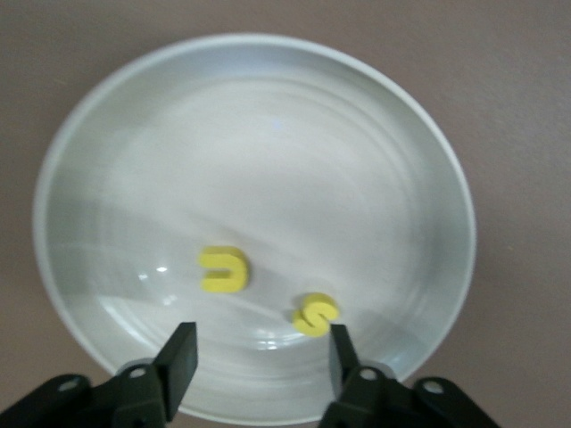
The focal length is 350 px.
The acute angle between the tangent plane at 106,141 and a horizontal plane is 42 deg.
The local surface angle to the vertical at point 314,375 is 64 deg.
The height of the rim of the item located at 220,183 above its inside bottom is 2.2 cm.
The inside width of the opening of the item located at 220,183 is 18.9 cm.
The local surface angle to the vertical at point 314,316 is 85 deg.
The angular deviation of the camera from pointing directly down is 20 deg.
